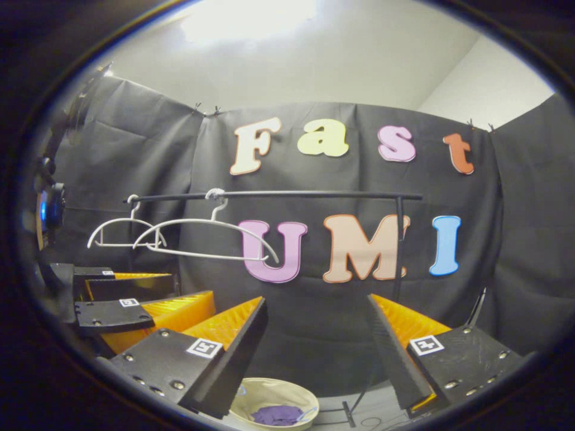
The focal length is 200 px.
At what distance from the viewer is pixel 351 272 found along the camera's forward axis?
0.714m

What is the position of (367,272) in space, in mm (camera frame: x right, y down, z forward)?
(318, 262, 693)

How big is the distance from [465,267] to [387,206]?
1.783ft

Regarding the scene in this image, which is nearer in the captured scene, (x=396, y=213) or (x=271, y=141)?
(x=396, y=213)

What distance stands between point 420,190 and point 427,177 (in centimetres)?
9.2

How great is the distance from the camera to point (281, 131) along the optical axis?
0.912 m

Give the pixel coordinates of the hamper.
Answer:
[272,389]

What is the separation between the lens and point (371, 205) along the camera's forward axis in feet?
2.393

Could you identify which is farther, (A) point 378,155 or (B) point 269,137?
(B) point 269,137

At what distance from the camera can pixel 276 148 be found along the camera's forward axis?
2.937 ft

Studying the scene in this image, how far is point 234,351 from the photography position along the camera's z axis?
0.067 metres

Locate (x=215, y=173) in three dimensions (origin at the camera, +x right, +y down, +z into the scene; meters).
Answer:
(-0.383, -0.247, 0.941)

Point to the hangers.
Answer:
(207,254)

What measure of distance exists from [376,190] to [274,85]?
58.33 inches

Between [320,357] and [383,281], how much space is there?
53.9 cm

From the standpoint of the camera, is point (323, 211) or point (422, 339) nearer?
point (422, 339)

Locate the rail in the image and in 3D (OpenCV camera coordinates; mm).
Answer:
[283,194], at (-10, -59, 468)

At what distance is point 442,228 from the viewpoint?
633mm

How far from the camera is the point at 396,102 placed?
1.494 m

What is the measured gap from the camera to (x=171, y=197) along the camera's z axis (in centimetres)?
52.5
